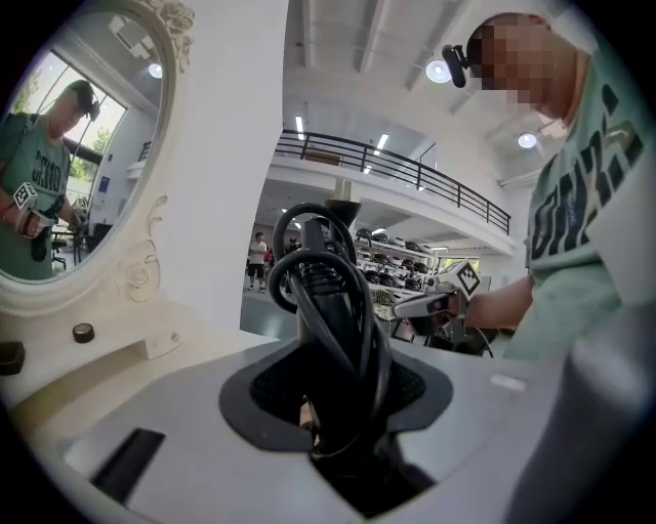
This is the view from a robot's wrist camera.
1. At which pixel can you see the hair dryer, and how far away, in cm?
(x=328, y=298), 9 cm
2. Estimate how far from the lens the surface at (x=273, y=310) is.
I'd estimate 282 cm.
